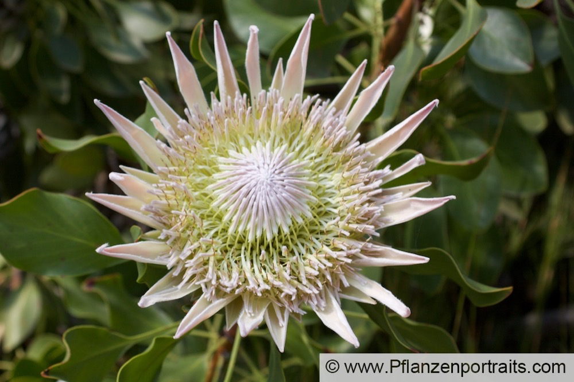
* **camera depth of the sunlit leaf seen at 503,43 (centimetres):** 52.3
* **real distance the spot at 48,25 to the sunlit leaf seen at 503,43 (centimetres):** 33.9
* **measured depth of the green leaf seen at 438,167 (centimetres):** 48.2
* **the flower center depth value (centimetres):** 44.8
